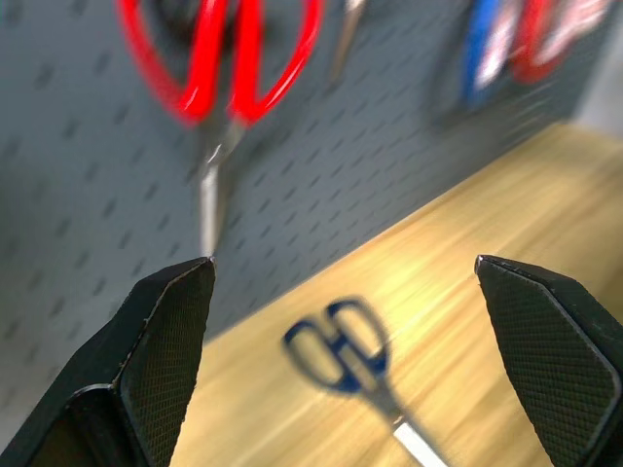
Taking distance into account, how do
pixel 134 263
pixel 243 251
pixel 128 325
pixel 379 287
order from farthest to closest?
1. pixel 379 287
2. pixel 243 251
3. pixel 134 263
4. pixel 128 325

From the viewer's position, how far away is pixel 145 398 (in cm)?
6.3

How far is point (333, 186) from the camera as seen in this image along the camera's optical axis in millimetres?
338

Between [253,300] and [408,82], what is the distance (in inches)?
9.02

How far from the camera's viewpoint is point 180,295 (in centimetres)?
8.0

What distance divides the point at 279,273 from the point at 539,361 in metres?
0.284

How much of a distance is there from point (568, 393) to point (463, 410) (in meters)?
0.246

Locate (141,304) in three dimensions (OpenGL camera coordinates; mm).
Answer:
(-31, -13, -71)

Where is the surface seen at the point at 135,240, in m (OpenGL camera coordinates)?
(-0.116, -0.003, -0.253)

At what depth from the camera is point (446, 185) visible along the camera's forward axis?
467 millimetres

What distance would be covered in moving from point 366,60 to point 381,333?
0.719 feet

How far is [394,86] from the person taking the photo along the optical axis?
308 millimetres

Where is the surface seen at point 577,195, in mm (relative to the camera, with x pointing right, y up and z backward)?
(324, 51, -458)

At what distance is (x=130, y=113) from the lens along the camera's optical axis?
0.204 m

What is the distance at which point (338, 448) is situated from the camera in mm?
266

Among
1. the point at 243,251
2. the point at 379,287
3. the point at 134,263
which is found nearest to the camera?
the point at 134,263

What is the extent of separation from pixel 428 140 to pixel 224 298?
257 millimetres

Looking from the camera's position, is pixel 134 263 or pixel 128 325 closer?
pixel 128 325

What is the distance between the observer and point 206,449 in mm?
268

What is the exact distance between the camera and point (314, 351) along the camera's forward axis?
12.68 inches

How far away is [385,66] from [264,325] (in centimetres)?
23.6

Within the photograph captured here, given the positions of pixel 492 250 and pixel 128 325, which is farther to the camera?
pixel 492 250

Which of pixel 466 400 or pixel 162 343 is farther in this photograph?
pixel 466 400
